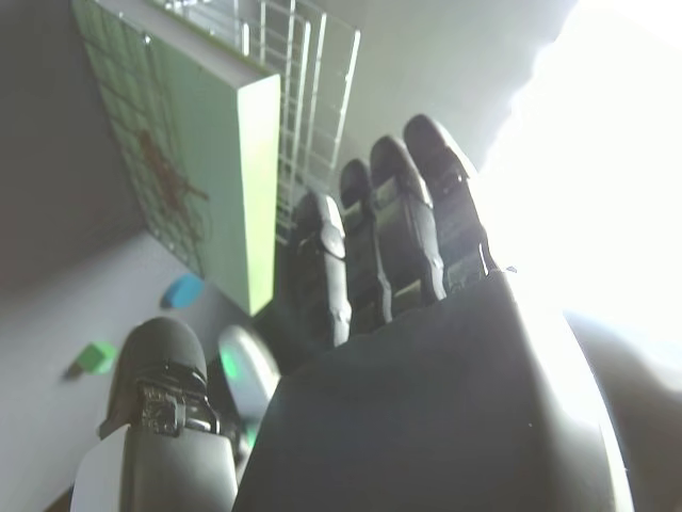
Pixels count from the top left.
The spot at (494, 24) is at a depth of 33.0 cm.
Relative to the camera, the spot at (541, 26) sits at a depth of 32.1 cm.
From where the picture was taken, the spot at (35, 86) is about 22.0 cm away.
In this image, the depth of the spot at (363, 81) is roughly 41.1 cm.
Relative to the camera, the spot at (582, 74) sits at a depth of 33.7 cm.
